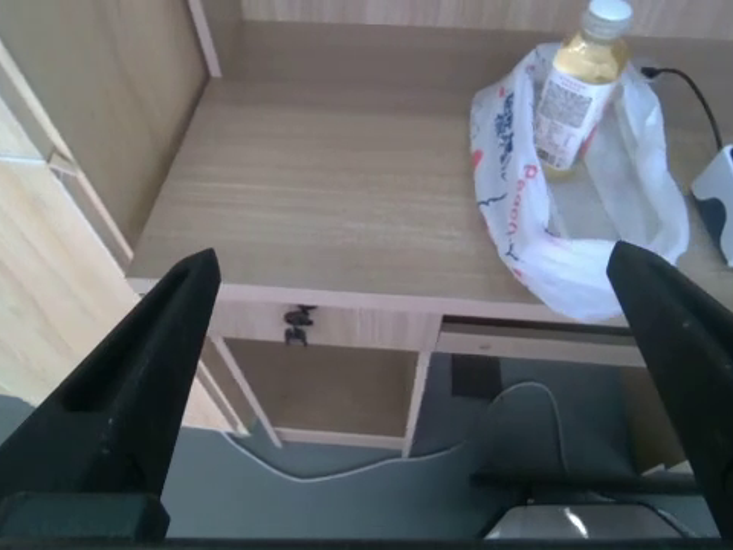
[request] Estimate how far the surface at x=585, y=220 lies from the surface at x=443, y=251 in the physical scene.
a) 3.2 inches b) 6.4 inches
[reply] b
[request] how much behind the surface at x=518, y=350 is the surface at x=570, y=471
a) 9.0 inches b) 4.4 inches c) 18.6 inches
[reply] c
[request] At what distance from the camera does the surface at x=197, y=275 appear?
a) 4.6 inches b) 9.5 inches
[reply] a
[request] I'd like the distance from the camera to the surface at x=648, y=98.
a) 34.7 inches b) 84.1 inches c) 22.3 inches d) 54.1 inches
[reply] c
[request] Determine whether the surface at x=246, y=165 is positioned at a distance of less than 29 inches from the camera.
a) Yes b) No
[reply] a
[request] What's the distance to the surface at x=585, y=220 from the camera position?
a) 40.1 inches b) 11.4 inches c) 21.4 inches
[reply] c
